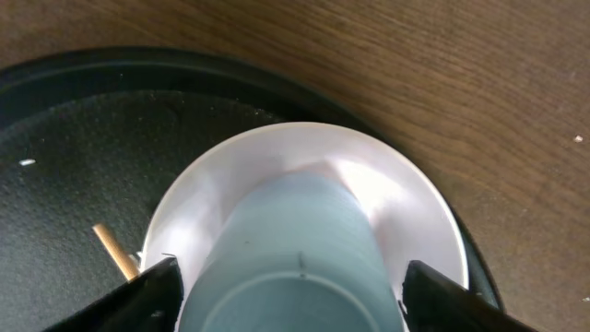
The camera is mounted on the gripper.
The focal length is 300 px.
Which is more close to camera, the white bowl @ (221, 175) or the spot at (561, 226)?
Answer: white bowl @ (221, 175)
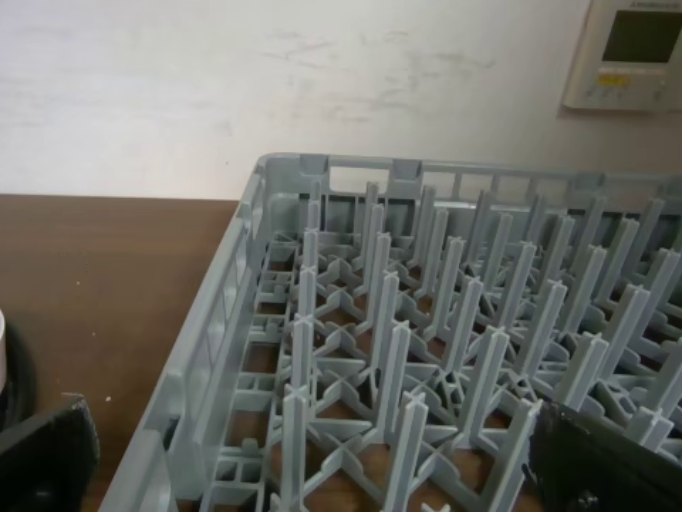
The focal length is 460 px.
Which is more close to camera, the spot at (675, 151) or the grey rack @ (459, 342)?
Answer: grey rack @ (459, 342)
